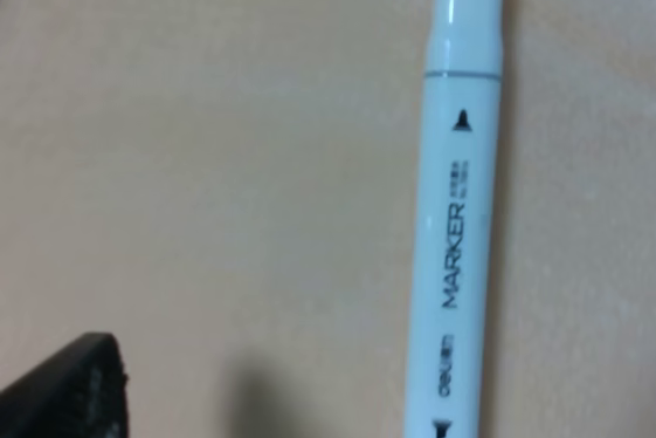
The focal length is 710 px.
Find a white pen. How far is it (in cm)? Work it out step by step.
Pixel: (463, 55)
Edges: (418, 193), (493, 197)
Size in the image = sqrt((493 - 418)**2 + (197 - 193)**2) = 75 px
True size ~ 1.5 cm
Distance = focal length * true size / size in the image = 710 * 1.5 / 75 = 14.2 cm
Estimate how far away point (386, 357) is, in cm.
15.1
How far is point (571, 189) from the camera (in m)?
0.149
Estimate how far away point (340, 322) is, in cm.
15.1
